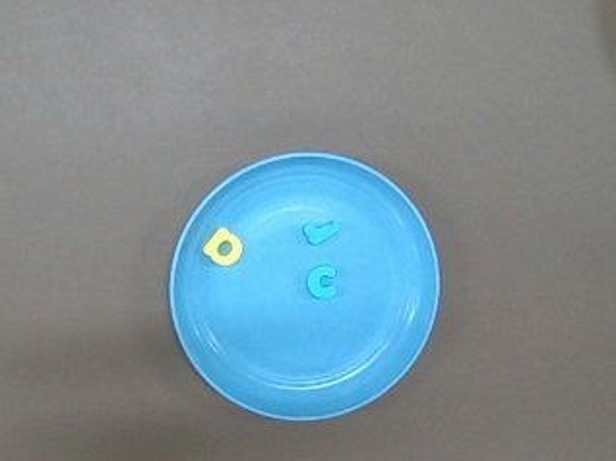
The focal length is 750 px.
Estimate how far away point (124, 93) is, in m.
0.544
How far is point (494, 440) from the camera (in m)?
0.595
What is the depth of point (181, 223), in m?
0.559
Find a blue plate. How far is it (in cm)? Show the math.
Pixel: (305, 276)
Opposite edges: (171, 286), (438, 286)
Apparent size = 438 - 171 = 267 px
Actual size ≈ 19.6 cm
Depth = focal length × actual size / apparent size = 750 × 19.6 / 267 = 55.1 cm
